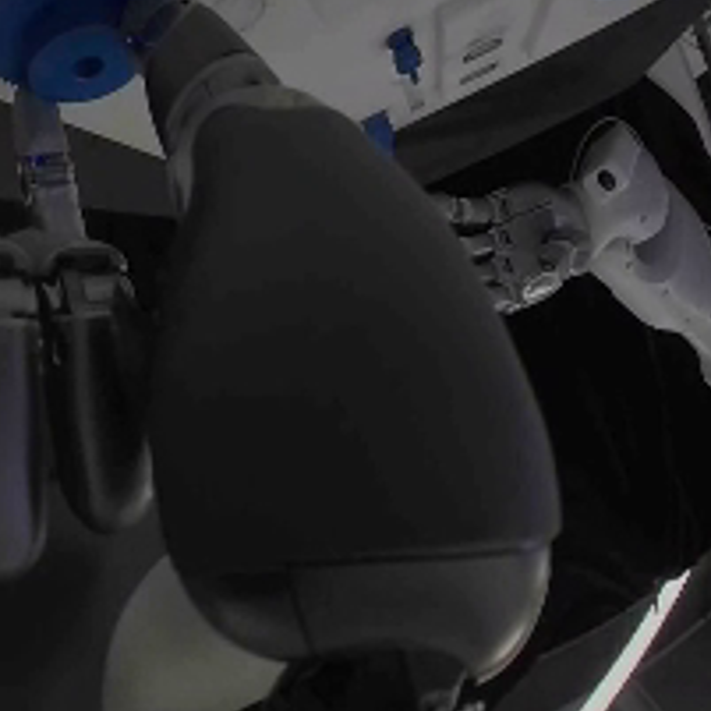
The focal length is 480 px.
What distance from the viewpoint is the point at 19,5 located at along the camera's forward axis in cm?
8.1

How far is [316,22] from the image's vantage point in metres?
0.178

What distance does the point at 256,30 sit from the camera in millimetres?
163

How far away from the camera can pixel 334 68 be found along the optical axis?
0.745 feet

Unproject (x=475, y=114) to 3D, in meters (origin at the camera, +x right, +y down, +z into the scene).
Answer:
(0.132, -0.183, 0.469)

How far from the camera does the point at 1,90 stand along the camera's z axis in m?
0.125

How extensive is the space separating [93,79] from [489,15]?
198 mm

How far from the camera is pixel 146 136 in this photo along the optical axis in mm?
215

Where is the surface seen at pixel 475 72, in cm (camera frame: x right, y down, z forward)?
(8.9, -14.0, 29.9)

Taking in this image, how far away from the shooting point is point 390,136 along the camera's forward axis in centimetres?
33.2

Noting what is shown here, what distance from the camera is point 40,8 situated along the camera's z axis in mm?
85

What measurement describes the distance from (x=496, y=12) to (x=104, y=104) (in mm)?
197

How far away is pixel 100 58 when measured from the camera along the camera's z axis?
0.108 metres

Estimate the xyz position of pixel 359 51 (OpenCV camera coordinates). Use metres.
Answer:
(0.008, -0.118, 0.221)
